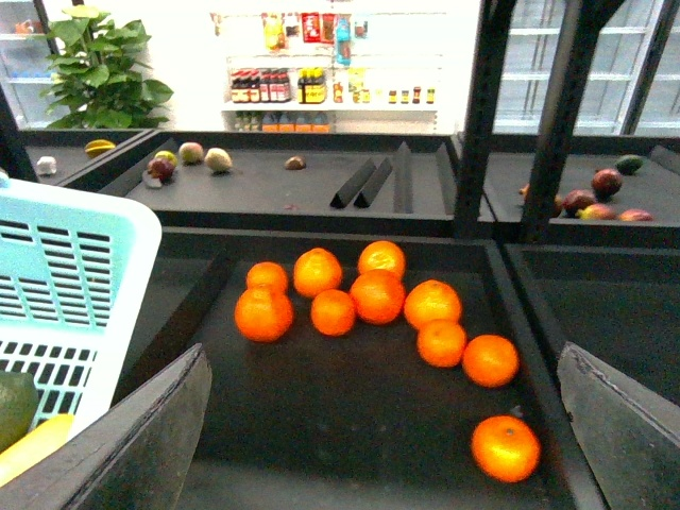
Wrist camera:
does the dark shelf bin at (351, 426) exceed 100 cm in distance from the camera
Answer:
no
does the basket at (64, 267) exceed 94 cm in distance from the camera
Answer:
no
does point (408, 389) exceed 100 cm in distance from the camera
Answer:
no
